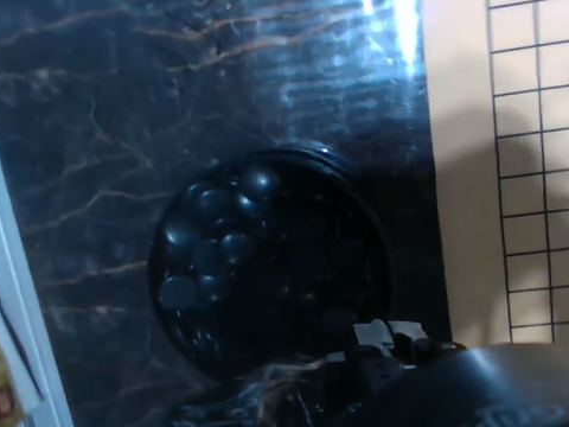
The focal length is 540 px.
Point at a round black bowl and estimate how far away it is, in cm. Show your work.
Pixel: (270, 260)
Edge pixels: (151, 288), (381, 231)
Size in the image = √((381 − 151)² + (288 − 231)²) = 237 px
Actual size ≈ 12.3 cm
Depth = focal length × actual size / size in the image = 540 × 12.3 / 237 = 28.0 cm
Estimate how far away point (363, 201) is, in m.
0.257
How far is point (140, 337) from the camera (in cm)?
34.8
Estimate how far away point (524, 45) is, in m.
0.284
